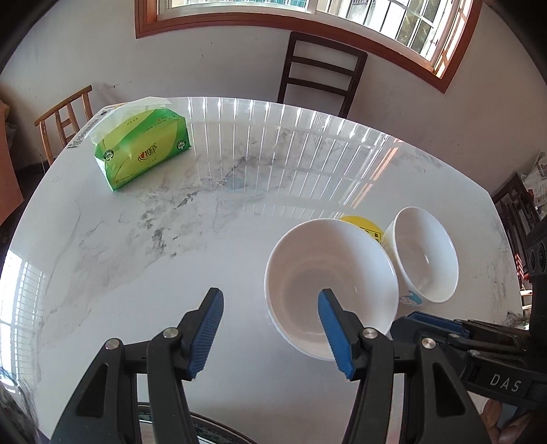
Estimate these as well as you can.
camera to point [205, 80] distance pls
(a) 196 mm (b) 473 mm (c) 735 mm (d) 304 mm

c

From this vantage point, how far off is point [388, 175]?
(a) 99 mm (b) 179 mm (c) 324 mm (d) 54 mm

c

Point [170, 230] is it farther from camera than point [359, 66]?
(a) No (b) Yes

a

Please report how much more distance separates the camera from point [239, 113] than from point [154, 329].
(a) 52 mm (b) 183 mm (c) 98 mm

b

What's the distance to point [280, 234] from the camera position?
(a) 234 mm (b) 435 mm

a

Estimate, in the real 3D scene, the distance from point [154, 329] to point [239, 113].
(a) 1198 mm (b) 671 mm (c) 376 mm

c

